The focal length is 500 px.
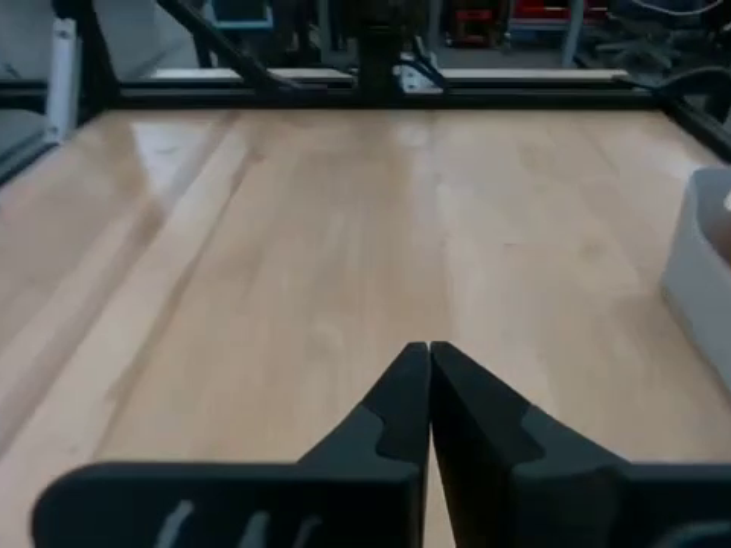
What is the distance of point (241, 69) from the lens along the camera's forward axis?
2.024ft

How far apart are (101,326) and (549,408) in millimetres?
277

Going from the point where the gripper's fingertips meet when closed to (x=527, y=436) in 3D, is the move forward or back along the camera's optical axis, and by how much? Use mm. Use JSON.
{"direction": "back", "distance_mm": 45}

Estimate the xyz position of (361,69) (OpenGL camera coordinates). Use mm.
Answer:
(-4, 255, -612)

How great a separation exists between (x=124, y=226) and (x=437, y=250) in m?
0.263

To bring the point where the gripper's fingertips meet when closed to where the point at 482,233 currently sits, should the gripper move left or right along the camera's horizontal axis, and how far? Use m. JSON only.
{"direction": "right", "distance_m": 0.081}

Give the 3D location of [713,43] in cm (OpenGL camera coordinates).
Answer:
(242.2, 160.4, -333.5)

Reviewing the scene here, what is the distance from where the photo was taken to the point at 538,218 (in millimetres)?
412

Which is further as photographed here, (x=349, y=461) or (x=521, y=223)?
(x=521, y=223)

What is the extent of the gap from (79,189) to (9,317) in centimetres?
18.6

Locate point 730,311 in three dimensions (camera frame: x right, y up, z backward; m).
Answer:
(0.190, -0.019, -0.249)

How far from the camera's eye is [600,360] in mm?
284

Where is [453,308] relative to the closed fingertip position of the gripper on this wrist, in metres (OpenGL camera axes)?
(0.045, -0.003, -0.215)

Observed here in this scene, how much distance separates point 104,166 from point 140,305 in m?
0.253

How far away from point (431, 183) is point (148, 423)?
0.319 m

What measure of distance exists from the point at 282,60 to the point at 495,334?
2.632 metres

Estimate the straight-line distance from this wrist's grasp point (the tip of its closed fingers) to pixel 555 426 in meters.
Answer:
0.045

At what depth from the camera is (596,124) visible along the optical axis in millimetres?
580

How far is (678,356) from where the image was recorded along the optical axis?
0.930ft

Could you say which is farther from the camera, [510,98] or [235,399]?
[510,98]

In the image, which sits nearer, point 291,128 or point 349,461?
point 349,461

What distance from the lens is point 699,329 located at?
0.926 feet

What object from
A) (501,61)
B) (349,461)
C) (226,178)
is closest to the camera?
(349,461)

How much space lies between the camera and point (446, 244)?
384 millimetres

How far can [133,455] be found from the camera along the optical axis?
24.3 centimetres

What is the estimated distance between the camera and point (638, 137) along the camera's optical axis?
544mm

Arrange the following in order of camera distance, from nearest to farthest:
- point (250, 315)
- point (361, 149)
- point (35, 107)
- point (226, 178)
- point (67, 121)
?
point (250, 315)
point (226, 178)
point (361, 149)
point (67, 121)
point (35, 107)
